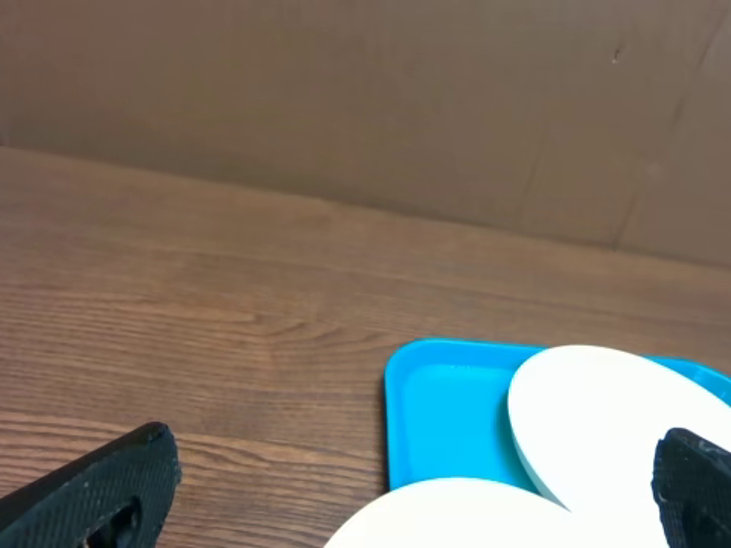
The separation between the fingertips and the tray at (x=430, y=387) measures 10.3 in.
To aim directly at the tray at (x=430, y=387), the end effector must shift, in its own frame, down.
